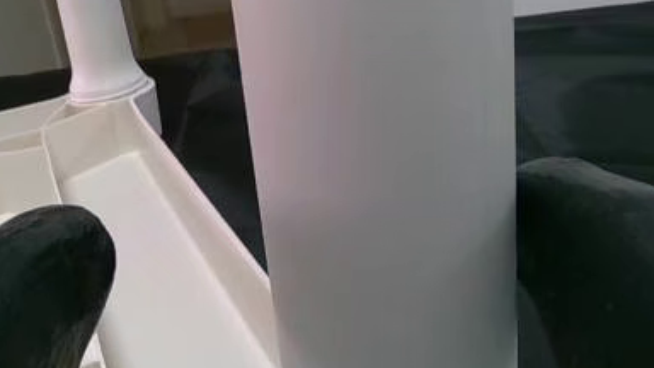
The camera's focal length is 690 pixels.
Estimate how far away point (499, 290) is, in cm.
8.8
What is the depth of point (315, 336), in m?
0.09
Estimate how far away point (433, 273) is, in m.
0.08
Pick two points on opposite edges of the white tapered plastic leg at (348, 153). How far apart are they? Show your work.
Physical span ≈ 3.2 cm
Edges: (256, 160), (513, 143)
Span in the image = √((513 - 256)² + (160 - 143)²) = 258 px
